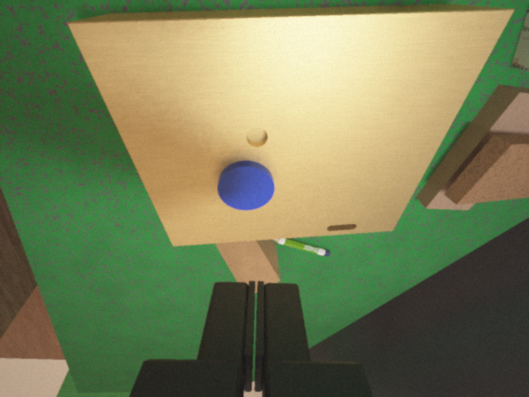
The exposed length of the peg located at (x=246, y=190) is 0.7 centimeters.
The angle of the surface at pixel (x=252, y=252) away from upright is 46 deg.
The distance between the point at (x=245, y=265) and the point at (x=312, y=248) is 8.9 centimeters.
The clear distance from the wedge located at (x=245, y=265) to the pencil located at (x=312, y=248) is 0.5 centimeters.
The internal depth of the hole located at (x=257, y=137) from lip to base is 0.7 centimeters.
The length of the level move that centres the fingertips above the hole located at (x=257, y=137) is 2.2 centimeters.
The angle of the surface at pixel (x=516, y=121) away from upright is 90 deg.
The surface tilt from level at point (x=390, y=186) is 0 deg.
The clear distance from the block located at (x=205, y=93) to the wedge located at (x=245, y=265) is 2.8 centimeters.
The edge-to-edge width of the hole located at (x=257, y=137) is 1.3 centimeters.
